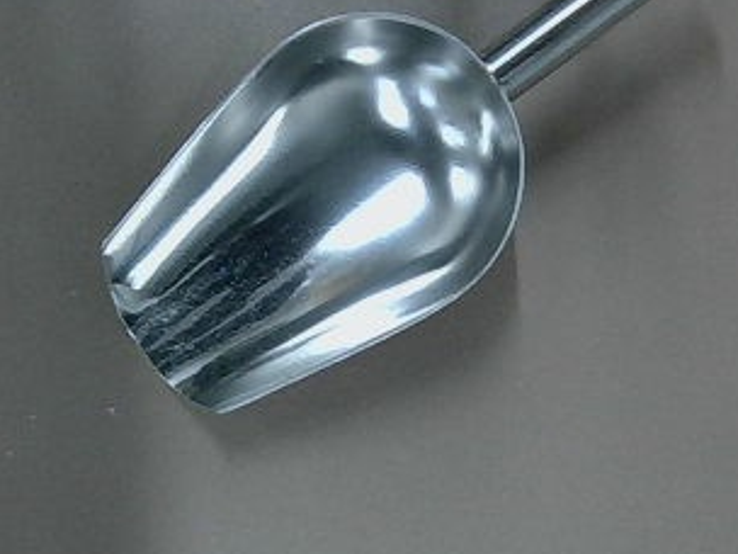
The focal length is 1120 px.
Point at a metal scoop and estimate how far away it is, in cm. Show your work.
Location: (343, 198)
Endpoints: (338, 17), (519, 197)
Size in pixels = sqrt((519 - 338)**2 + (197 - 17)**2) = 255 px
True size ~ 7.9 cm
Distance = focal length * true size / size in pixels = 1120 * 7.9 / 255 = 34.7 cm
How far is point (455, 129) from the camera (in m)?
0.353
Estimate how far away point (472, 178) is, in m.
0.355
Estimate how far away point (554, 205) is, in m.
0.385
